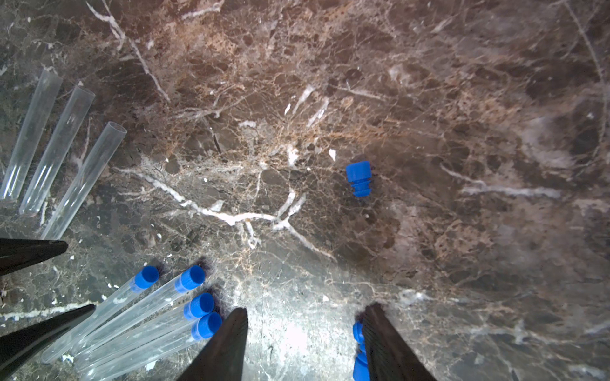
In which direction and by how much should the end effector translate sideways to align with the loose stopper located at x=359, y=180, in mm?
Roughly 36 millimetres right.
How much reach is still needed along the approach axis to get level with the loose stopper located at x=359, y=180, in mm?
I'd say 65 millimetres.
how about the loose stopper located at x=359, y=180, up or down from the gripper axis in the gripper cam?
Shift up, then it points at the loose stopper located at x=359, y=180.
